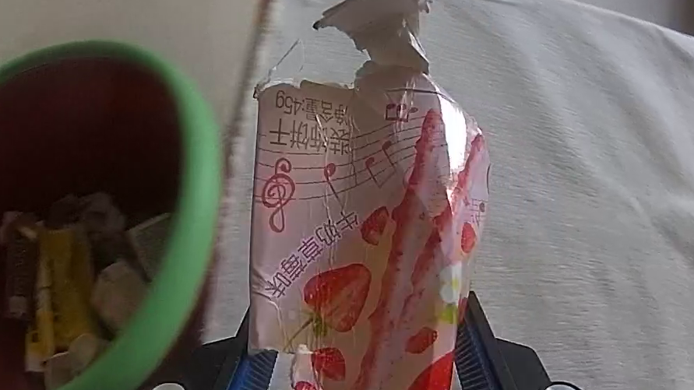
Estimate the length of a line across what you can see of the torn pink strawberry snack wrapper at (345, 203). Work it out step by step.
Physical span ≈ 5.1 cm
Edge pixels: (253, 200), (485, 209)
Apparent span = √((485 − 253)² + (209 − 200)²) = 232 px
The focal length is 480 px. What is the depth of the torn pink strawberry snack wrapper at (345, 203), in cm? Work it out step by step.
Distance from the camera = focal length × physical span ÷ apparent span = 480 × 5.1 ÷ 232 = 10.6 cm
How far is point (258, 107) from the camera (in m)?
0.101
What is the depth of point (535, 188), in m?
0.295
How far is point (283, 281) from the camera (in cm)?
9.2
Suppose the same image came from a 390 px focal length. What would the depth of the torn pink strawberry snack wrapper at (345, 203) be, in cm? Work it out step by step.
Distance from the camera = focal length × physical span ÷ apparent span = 390 × 5.1 ÷ 232 = 8.6 cm
